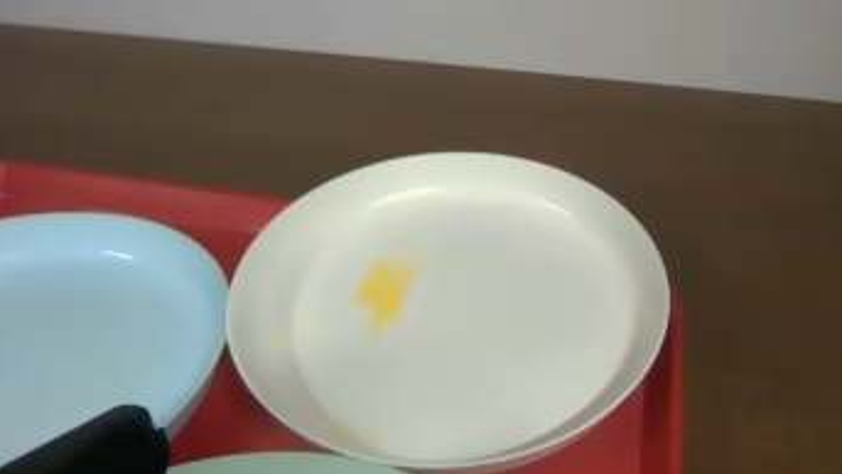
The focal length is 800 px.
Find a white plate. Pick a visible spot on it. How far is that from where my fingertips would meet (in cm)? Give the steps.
Where the fingertips would meet: pixel (536, 451), depth: about 9.5 cm
White plate: pixel (450, 298), depth: about 36.2 cm
Forward = object depth - fingertip depth = 36.2 - 9.5 = 26.7 cm
Right of the fingertips: about -3.9 cm
Down from the fingertips: about 2.8 cm
Total distance = sqrt(forward^2 + right^2 + down^2) = sqrt(26.7^2 + (-3.9)^2 + 2.8^2) = 27.1 cm
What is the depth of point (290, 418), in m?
0.286
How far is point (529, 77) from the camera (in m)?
0.619
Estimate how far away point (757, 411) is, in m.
0.327
